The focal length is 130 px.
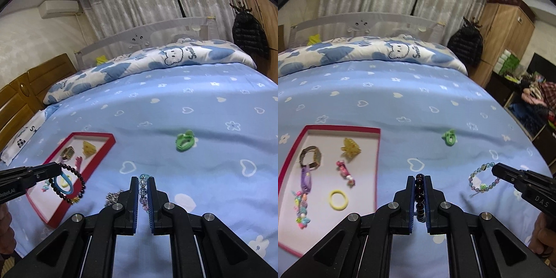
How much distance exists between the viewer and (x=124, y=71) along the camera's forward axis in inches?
36.19

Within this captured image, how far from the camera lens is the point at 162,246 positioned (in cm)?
13.3

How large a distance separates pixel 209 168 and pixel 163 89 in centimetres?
42.7

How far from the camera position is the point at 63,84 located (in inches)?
46.46

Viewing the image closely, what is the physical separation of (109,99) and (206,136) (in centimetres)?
51.3

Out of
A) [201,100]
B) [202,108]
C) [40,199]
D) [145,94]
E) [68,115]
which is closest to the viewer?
[40,199]

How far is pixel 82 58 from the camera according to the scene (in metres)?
1.549

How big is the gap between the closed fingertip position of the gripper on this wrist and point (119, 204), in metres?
0.054

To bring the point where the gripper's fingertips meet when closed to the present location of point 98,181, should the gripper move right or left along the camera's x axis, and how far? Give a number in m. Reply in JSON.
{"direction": "left", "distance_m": 0.094}

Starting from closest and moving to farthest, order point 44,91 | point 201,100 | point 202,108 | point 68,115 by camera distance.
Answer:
point 202,108, point 201,100, point 68,115, point 44,91

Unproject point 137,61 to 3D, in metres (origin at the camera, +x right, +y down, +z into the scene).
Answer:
(-0.013, -0.596, 0.890)

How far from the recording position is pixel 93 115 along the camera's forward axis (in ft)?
1.843

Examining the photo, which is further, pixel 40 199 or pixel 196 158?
pixel 40 199

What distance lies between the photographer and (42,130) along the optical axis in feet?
2.453

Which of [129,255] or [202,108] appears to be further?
[202,108]

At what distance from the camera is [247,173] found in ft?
0.550

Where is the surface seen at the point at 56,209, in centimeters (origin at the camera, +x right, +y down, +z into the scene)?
(-16.9, 14.0, 19.9)

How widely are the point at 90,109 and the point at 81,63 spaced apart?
149.6cm

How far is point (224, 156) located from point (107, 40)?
5.854 feet

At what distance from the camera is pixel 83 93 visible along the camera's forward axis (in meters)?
0.990

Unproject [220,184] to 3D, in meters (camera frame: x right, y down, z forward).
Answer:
(0.136, 0.074, 0.178)

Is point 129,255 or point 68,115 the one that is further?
point 68,115

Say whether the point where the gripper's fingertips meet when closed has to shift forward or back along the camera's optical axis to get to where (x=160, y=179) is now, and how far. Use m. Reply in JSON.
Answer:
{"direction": "forward", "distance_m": 0.107}

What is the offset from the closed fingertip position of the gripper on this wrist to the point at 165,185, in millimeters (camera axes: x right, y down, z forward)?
(44, 37, 92)

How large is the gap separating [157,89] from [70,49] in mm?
1957

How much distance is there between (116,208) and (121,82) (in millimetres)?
888

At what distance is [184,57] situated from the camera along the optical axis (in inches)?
30.55
